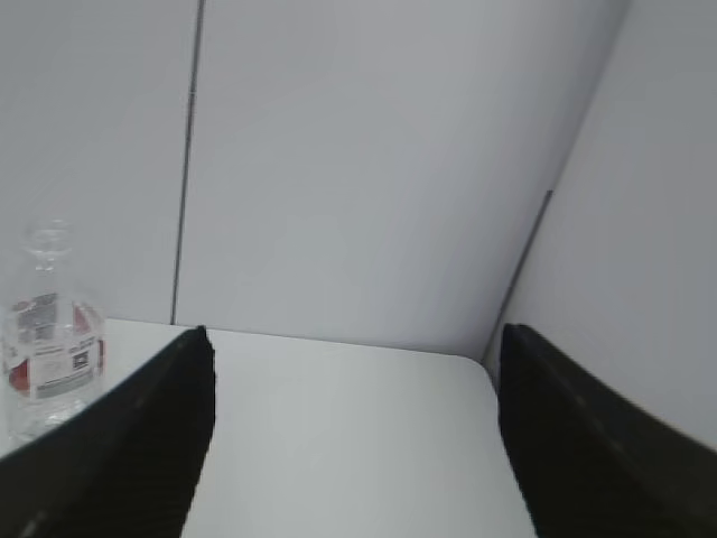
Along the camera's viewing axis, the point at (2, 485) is 66 mm out.
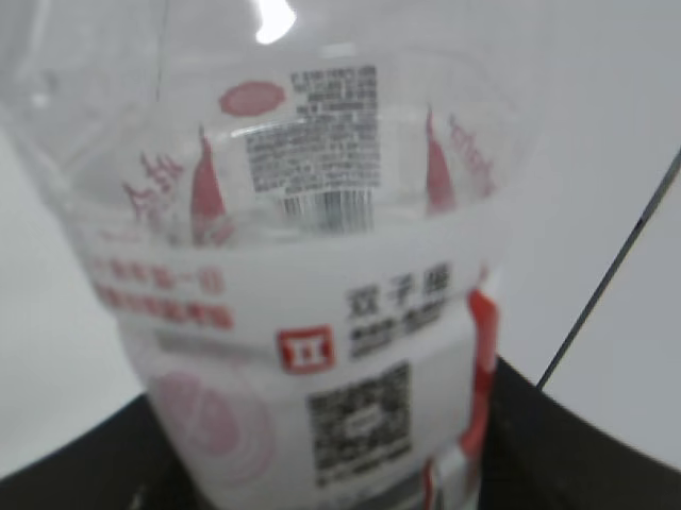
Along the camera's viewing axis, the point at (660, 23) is 250 mm out.
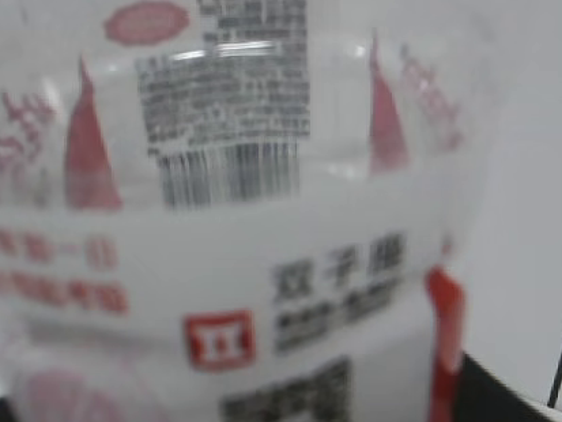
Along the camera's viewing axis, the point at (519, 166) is 329 mm out.
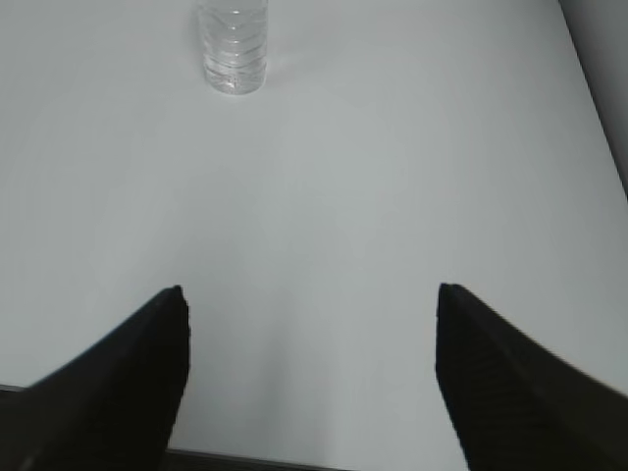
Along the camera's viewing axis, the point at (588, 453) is 61 mm out.
